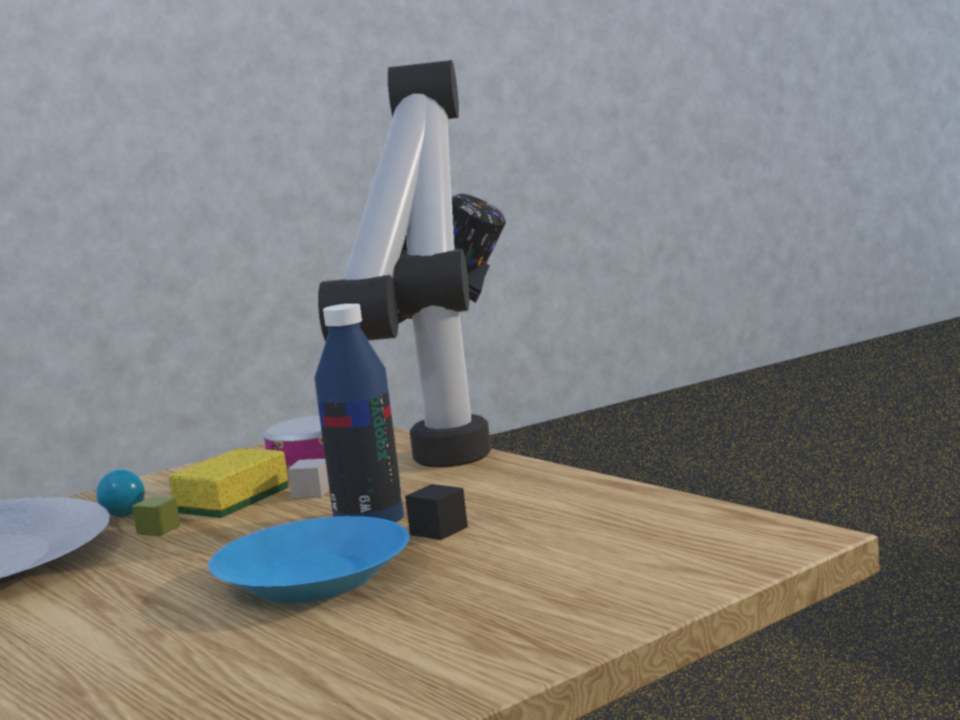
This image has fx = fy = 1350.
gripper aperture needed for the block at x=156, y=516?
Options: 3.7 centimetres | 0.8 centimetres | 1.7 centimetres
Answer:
3.7 centimetres
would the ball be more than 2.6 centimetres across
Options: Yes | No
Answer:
Yes
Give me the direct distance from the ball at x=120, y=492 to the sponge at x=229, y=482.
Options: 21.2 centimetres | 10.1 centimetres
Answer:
10.1 centimetres
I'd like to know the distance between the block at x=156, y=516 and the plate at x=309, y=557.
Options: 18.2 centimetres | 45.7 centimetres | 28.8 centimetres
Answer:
18.2 centimetres
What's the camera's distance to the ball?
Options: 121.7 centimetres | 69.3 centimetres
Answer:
121.7 centimetres
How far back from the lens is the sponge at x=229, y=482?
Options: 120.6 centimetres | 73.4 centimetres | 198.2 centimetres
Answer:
120.6 centimetres
